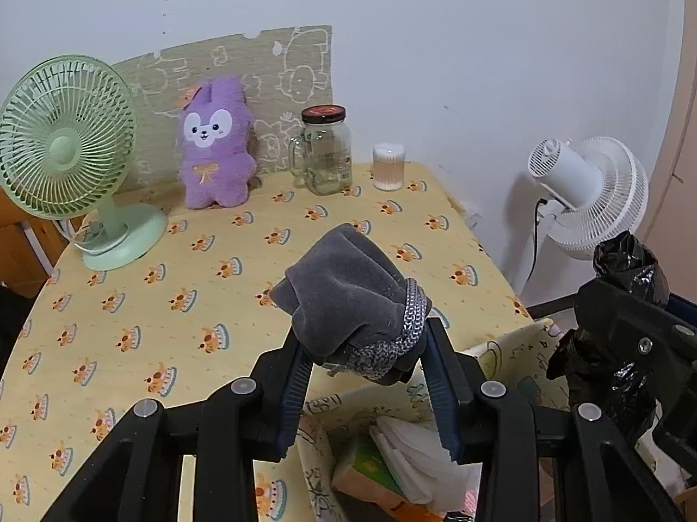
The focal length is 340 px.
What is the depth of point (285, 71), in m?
0.530
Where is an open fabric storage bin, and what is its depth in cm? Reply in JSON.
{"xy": [503, 353], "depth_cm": 21.4}
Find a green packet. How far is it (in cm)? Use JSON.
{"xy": [362, 461], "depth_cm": 16.4}
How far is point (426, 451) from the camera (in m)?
0.163
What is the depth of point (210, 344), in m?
0.316
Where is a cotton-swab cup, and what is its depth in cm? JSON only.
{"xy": [389, 168], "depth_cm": 55.0}
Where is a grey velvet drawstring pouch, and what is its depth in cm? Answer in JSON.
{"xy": [351, 304], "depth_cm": 9.9}
